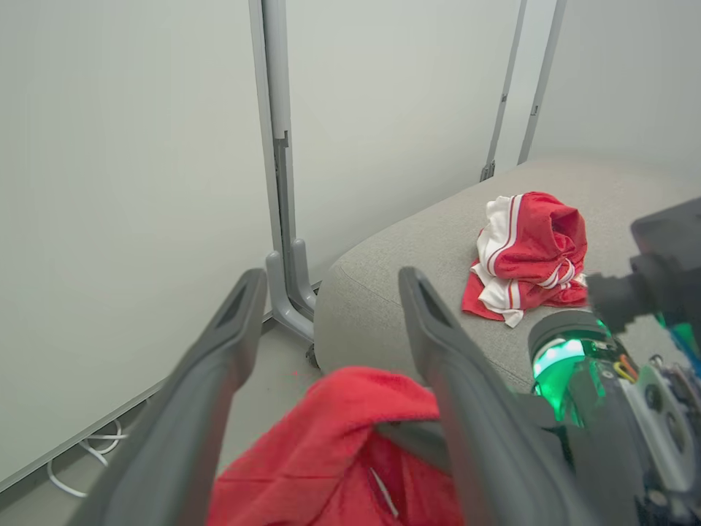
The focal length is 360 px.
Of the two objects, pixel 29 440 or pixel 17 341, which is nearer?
pixel 17 341

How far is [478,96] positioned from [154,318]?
1270 millimetres

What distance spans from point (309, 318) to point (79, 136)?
2.038 feet

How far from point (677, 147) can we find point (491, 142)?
645mm

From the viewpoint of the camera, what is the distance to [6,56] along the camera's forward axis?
378 millimetres

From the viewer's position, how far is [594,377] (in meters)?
0.141

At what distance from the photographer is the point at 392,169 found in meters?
1.065

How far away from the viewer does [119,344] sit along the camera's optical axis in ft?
2.032

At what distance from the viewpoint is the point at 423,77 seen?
999mm

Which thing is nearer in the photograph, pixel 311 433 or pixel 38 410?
pixel 311 433

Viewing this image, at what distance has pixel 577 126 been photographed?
48.57 inches

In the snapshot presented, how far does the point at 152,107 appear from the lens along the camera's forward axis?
0.520 metres

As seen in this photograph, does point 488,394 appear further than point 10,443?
No

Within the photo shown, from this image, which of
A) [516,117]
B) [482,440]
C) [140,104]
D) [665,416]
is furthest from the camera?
[516,117]

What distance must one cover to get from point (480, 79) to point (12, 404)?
1500 mm

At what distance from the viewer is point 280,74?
2.185 feet

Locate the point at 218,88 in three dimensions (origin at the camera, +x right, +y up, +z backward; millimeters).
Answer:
(-224, 297, -587)

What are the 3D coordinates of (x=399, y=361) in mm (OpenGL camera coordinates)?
(70, -141, -513)

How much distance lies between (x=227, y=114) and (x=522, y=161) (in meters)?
1.226

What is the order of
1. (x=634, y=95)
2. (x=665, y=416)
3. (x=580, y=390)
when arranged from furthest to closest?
(x=634, y=95), (x=580, y=390), (x=665, y=416)

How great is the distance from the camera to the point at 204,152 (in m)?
0.608

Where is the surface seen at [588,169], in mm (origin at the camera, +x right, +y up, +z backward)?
(674, 264, -997)

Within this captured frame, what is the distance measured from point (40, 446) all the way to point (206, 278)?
388 mm
